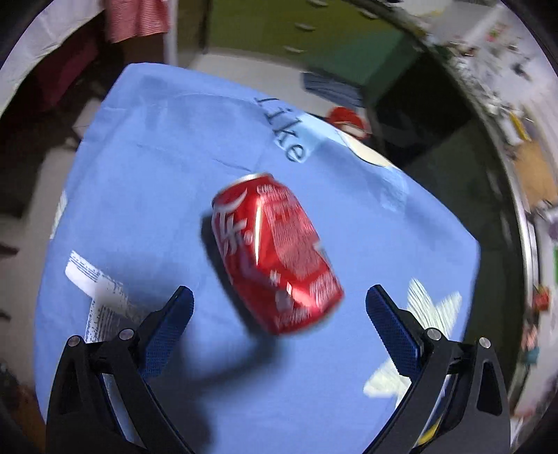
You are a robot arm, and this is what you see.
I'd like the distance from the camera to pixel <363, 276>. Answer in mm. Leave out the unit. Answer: 205
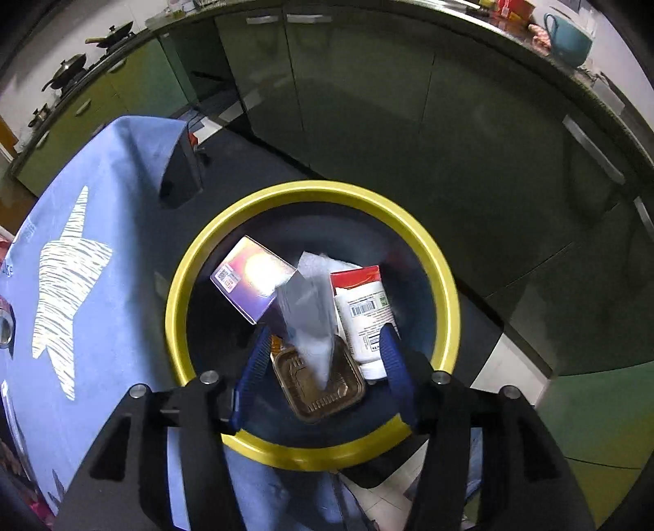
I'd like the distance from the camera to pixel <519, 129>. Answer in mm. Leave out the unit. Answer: 279
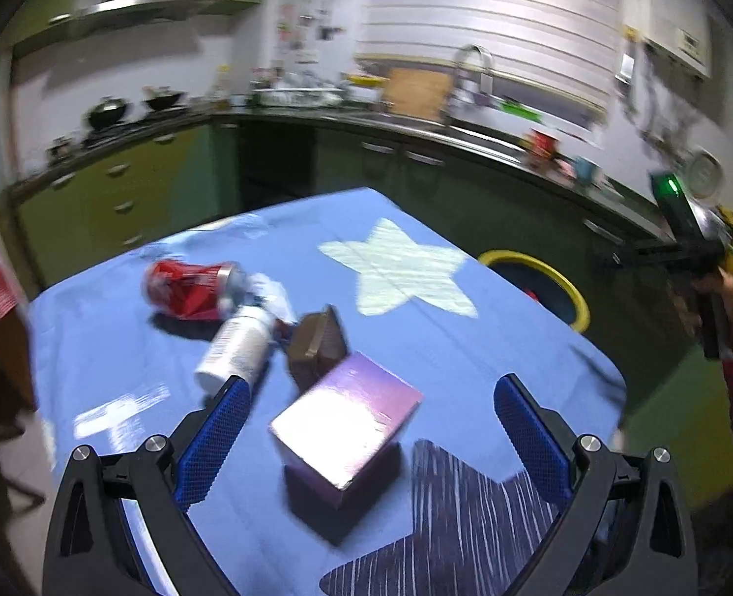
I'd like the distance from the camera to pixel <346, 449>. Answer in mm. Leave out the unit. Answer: 143
